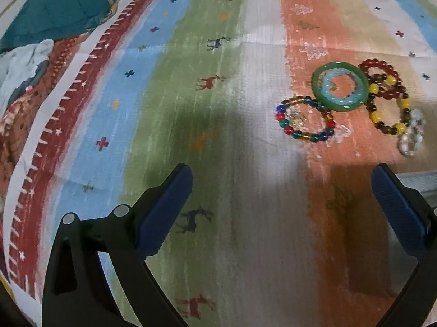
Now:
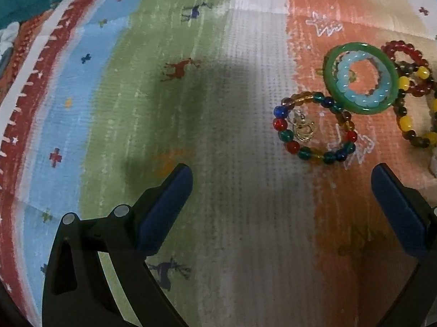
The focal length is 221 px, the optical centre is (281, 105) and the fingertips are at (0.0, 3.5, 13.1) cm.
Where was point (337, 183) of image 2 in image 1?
[321, 155]
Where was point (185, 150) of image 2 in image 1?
[213, 134]
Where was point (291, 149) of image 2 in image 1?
[288, 132]
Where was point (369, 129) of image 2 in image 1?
[346, 121]
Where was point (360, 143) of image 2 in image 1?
[339, 130]
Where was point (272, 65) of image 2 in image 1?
[274, 80]
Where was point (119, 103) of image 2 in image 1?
[163, 103]
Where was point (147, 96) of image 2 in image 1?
[185, 99]
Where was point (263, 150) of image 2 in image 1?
[269, 133]
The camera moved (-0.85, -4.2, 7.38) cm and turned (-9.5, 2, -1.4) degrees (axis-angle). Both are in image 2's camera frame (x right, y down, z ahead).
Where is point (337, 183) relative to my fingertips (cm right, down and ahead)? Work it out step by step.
Same point in image 1: (321, 155)
Lens distortion: small
Corrected for the turn = (321, 155) rotated by (9.5, -2, 1.4) degrees = (311, 118)
Parallax in y = 118 - 183 = -65 px
Pixels from centre = 118 - 105 = 13 px
Depth = (focal length * move down - pixels from centre * move ahead) / parallax = (221 * (-4.2) - 13 * 7.38) / (-65) = (-928.2 - 95.94) / (-65) = -1024.14 / (-65) = 15.8 cm
Right of the camera ~ 4.2 cm
Down from the camera ~ 5.9 cm
From the fingertips = (right, down, depth) - fingertips = (4.2, 5.9, 15.8) - (0.0, 3.5, 13.1) = (4.2, 2.4, 2.7) cm
Between the fingers? no
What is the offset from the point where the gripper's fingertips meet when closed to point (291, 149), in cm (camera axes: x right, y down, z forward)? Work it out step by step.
Same point in image 1: (288, 132)
Lens distortion: small
Corrected for the turn = (288, 132) rotated by (9.5, -2, 1.4) degrees = (280, 95)
Parallax in y = 95 - 149 = -54 px
Pixels from centre = 95 - 105 = -10 px
Depth = (focal length * move down - pixels from centre * move ahead) / parallax = (221 * (-4.2) - (-10) * 7.38) / (-54) = (-928.2 - (-73.8)) / (-54) = -854.4 / (-54) = 15.8 cm
Right of the camera = (x - centre x) * depth / focal length = (291 - 281) * 15.8 / 221 = 0.7 cm
Down from the camera = (y - centre y) * depth / focal length = (149 - 105) * 15.8 / 221 = 3.1 cm
From the fingertips = (right, down, depth) - fingertips = (0.7, 3.1, 15.8) - (0.0, 3.5, 13.1) = (0.7, -0.4, 2.7) cm
Between the fingers? no
